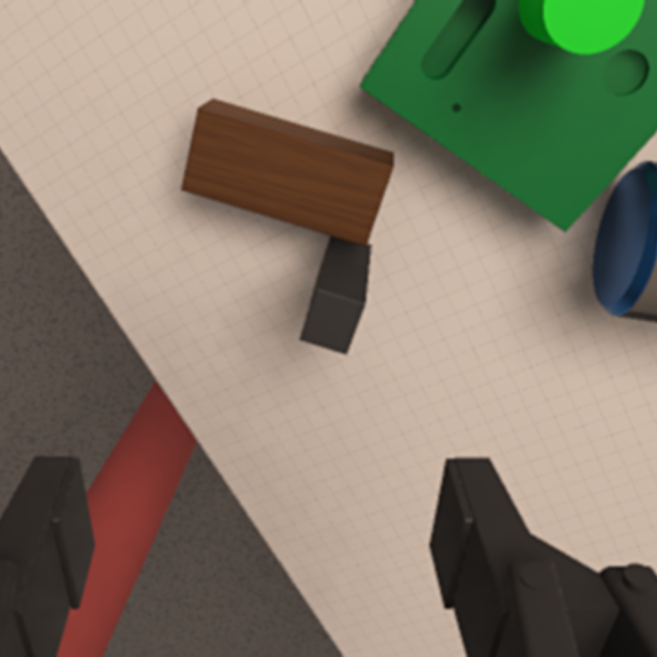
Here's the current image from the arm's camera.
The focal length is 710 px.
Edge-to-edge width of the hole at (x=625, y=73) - 1.9 centimeters
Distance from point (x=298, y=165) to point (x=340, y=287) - 6.7 centimeters
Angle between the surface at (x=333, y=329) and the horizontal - 0 deg
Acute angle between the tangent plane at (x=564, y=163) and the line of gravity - 90 deg
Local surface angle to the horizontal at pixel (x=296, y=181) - 0 deg
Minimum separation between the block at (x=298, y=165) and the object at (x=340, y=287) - 0.9 centimeters
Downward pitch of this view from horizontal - 64 deg
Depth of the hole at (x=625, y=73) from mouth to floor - 0.5 centimeters
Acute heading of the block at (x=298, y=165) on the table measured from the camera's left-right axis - 17 deg
